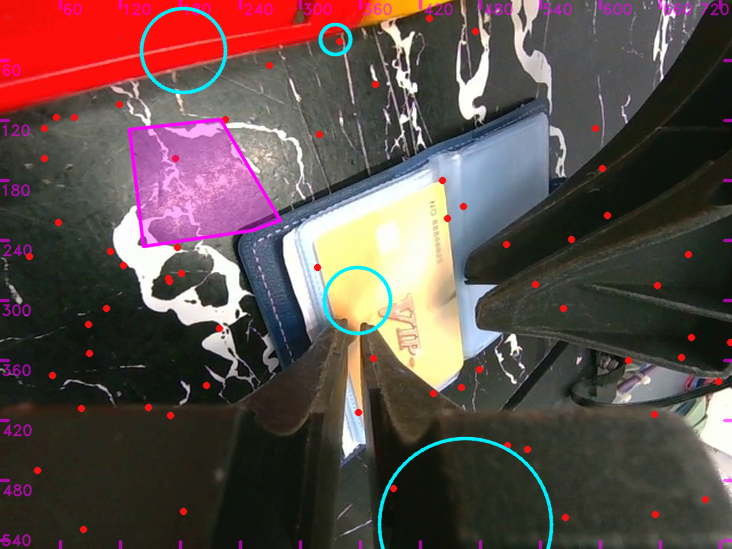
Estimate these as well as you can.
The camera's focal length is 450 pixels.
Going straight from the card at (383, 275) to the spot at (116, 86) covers 9.4 cm.
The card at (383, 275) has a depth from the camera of 15.5 cm.
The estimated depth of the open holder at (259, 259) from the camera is 13.0 cm.
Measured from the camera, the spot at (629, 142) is 15.2 cm away.
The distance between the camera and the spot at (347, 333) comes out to 14.7 cm.
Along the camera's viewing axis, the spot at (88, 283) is 10.6 cm out.
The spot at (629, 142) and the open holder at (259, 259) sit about 13.0 cm from each other.
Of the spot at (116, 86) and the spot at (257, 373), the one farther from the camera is the spot at (257, 373).
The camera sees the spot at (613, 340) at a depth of 15.5 cm.
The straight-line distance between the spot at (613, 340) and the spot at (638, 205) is 4.9 cm.
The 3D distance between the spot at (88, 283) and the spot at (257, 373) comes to 5.9 cm.
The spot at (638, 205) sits 15.8 cm from the camera.
